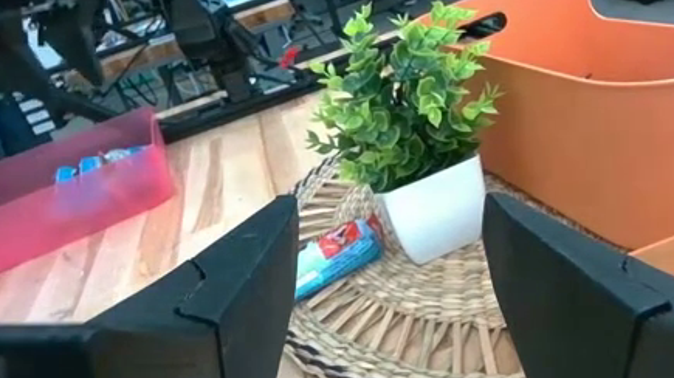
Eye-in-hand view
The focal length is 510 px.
Right or left: which way to slide the gripper toward the orange bin near (668, 121)?

right

The plant near (398, 115) within 40 centimetres of the fingers' ends? Reply YES or NO.

YES

Forward distance along the tool axis, fingertips to the orange bin near (668, 121)? Roughly is fine. Spell it out.

thirteen centimetres

